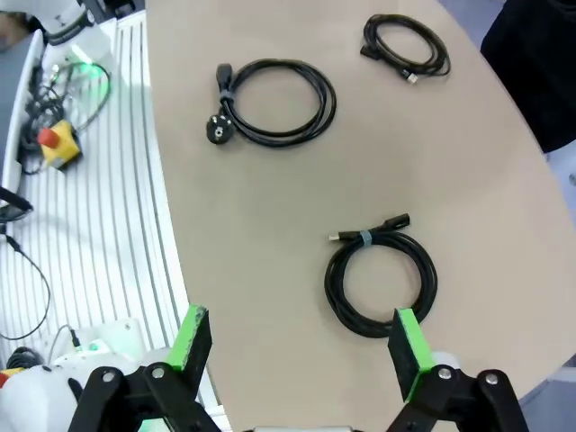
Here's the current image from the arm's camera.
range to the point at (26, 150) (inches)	24
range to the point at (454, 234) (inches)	16
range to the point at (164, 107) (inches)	18
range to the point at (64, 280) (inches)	21
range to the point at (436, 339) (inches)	14
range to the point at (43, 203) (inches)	23
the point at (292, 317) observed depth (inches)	15
